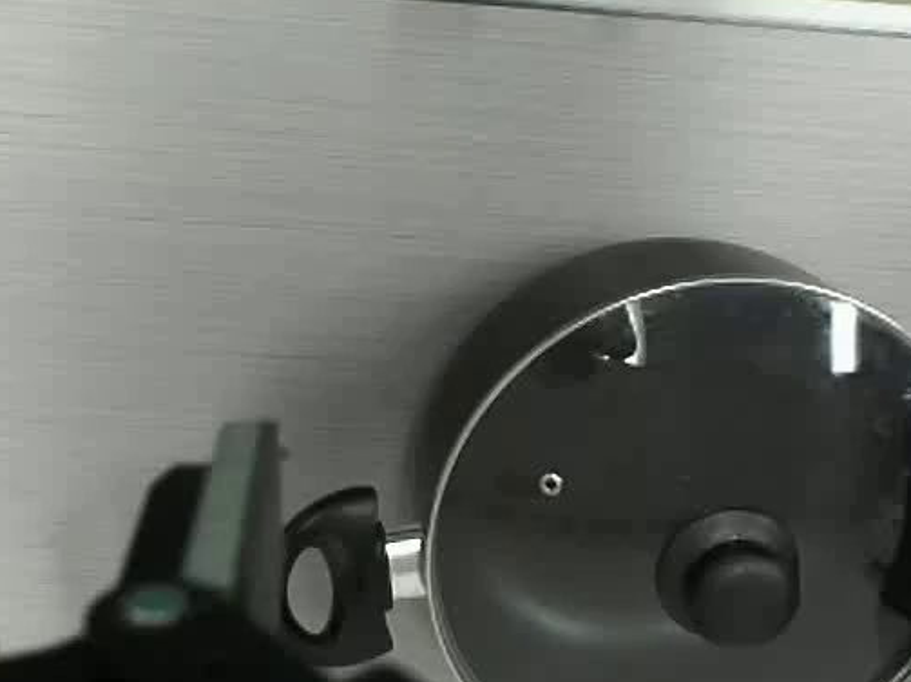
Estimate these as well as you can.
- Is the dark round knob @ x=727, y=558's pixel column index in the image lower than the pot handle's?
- No
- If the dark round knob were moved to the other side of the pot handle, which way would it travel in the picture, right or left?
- Left
